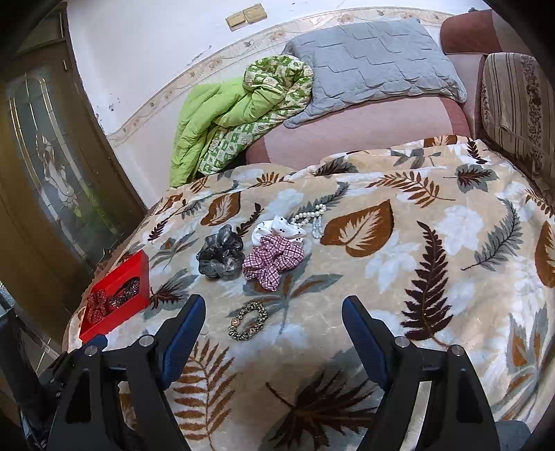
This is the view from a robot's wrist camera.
**Question:** When you look at this picture and think about how far things are from the camera, which would you say is nearer, the spot at x=217, y=349 or the spot at x=125, y=184? Use a full sentence.
**Answer:** The nearer to the camera, of the spot at x=217, y=349 and the spot at x=125, y=184, is the spot at x=217, y=349.

**Question:** Which one's nearer, the spot at x=141, y=292 or the spot at x=227, y=82? Use a full sentence.
**Answer:** In this photo, of the spot at x=141, y=292 and the spot at x=227, y=82, the one closer to the camera is the spot at x=141, y=292.

**Question:** Tell me how far into the scene the spot at x=333, y=122 sits, measured from the camera. Use a full sentence.
**Answer:** Along the camera's viewing axis, the spot at x=333, y=122 is 55.8 centimetres out.

**Question:** how far is it the spot at x=141, y=292 to the spot at x=444, y=140
Use a full sentence.
**Answer:** The direct distance between the spot at x=141, y=292 and the spot at x=444, y=140 works out to 90.2 centimetres.

